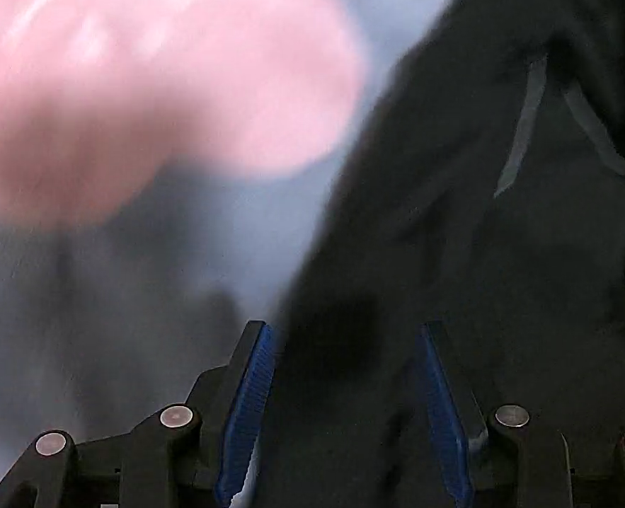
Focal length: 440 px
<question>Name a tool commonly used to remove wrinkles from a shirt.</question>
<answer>a clothes iron</answer>
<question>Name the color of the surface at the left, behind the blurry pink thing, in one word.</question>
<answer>grey</answer>
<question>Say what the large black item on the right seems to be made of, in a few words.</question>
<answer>dark fabric</answer>
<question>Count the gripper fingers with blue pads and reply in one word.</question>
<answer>two</answer>
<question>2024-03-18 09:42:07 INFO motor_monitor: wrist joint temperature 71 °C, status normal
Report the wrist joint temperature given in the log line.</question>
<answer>71 °C</answer>
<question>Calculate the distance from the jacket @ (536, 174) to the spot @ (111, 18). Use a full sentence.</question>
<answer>distance from the jacket @ (536, 174) to the spot @ (111, 18) is roughly 0.221 m</answer>
